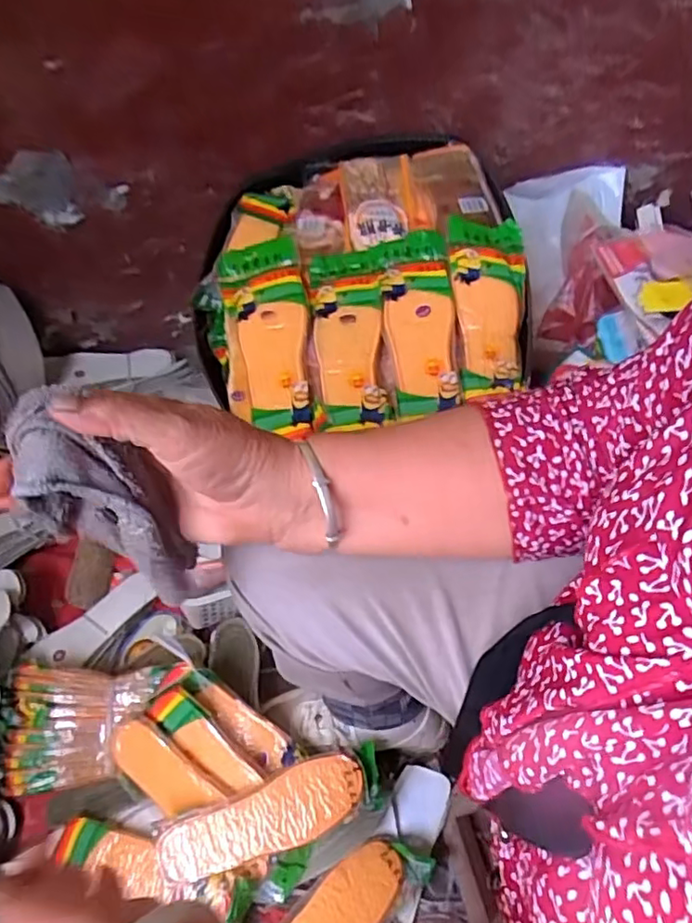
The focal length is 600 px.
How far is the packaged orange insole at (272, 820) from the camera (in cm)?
61.0
